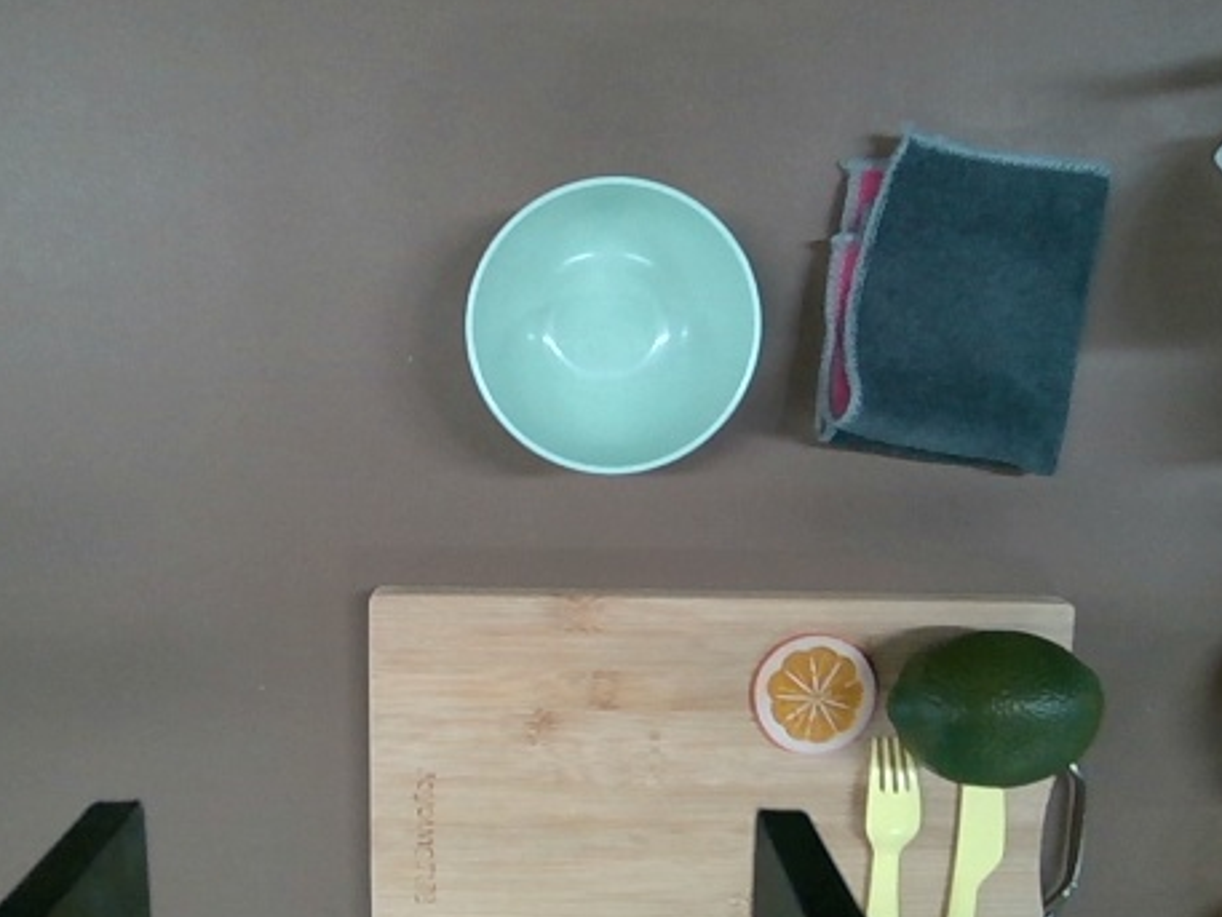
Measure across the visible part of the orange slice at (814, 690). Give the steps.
Physical size ≈ 5.7 cm
Endpoints: (814, 634), (814, 752)
Size in the image = 752 − 634 = 118 px
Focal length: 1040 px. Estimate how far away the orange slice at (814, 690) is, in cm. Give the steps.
Distance = focal length × physical size / size in the image = 1040 × 5.7 / 118 = 50.2 cm
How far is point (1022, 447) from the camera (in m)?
0.46
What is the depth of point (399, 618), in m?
0.48
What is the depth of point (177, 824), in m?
0.51
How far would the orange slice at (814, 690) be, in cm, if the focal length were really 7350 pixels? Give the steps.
Distance = focal length × physical size / size in the image = 7350 × 5.7 / 118 = 355.0 cm
